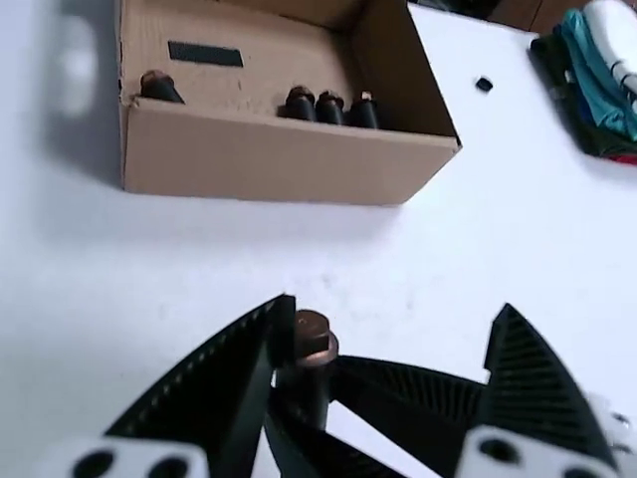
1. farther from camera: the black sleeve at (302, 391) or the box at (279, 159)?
The farther one is the box.
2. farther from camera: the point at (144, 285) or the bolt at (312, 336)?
The farther one is the point at (144, 285).
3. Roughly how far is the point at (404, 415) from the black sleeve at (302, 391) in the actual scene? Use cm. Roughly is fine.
I'd say 3cm.
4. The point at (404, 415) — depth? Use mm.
Depth: 111mm.
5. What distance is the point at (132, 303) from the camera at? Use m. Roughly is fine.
0.22m.
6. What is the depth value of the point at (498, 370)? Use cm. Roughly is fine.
10cm from the camera.
